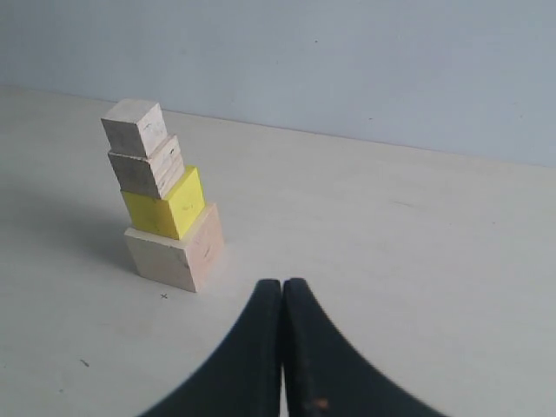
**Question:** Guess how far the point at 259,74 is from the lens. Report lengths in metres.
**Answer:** 0.714 m.

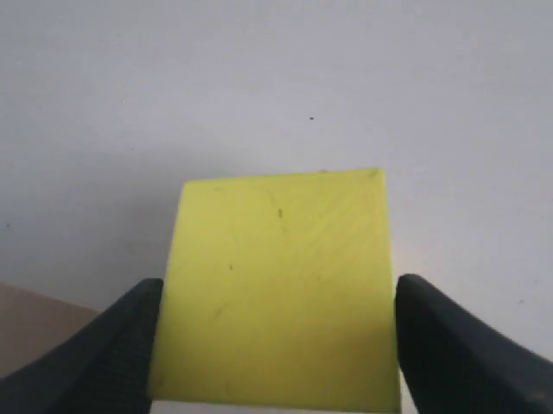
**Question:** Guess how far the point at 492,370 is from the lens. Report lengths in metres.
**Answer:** 0.072 m.

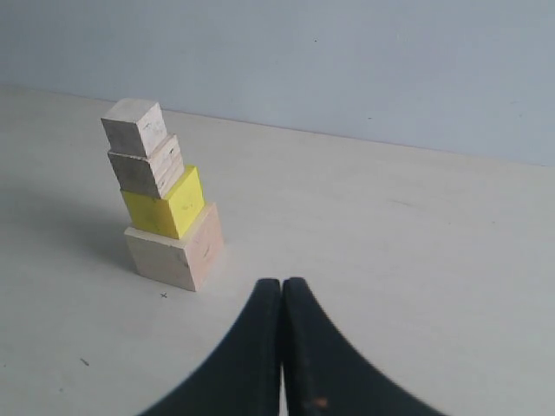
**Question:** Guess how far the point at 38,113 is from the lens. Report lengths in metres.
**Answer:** 0.863 m.

